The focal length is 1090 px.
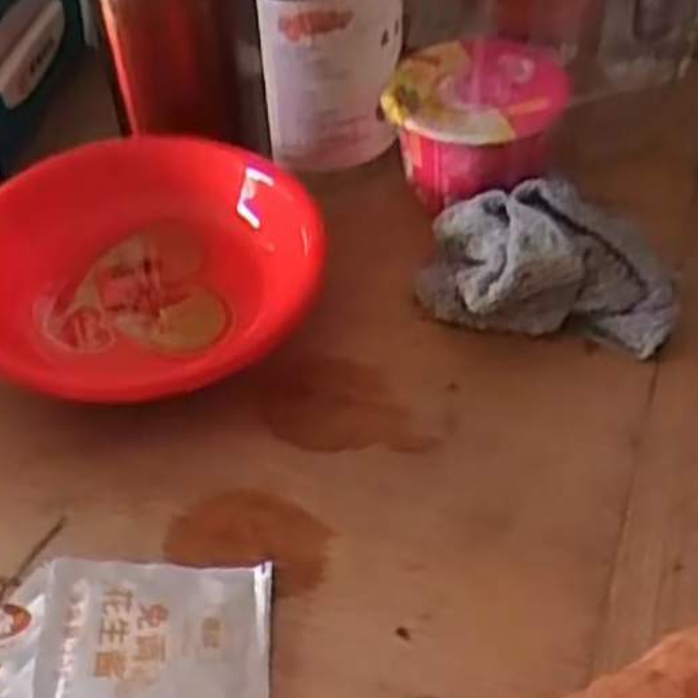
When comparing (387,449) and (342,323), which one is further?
(342,323)

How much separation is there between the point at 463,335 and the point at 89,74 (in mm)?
329

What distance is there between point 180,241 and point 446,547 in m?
0.259

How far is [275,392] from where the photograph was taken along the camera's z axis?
0.554 metres

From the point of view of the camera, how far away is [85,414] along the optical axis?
533 millimetres

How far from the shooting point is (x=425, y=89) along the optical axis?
62.4 centimetres

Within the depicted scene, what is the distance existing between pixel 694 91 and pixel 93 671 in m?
0.512

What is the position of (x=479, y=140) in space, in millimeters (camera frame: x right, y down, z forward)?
(69, -110, 591)

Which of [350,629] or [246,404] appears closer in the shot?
[350,629]

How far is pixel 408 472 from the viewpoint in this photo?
520 millimetres

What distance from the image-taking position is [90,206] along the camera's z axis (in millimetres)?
614

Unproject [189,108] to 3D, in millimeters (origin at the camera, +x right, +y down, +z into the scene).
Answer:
(-105, -158, 725)

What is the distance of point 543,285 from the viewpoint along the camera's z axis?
0.560m

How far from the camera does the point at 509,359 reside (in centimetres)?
56.4

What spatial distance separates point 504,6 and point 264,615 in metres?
0.426

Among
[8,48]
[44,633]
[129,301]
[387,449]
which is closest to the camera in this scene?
[44,633]

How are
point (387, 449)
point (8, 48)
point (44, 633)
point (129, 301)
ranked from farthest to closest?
1. point (8, 48)
2. point (129, 301)
3. point (387, 449)
4. point (44, 633)

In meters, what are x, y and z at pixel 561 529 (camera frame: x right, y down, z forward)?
(0.097, 0.083, 0.499)

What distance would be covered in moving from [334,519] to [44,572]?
0.132 m

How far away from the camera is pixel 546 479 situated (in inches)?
20.45

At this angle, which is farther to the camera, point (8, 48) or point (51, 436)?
point (8, 48)

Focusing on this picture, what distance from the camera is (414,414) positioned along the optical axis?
54.1cm

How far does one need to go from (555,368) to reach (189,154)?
0.231 metres
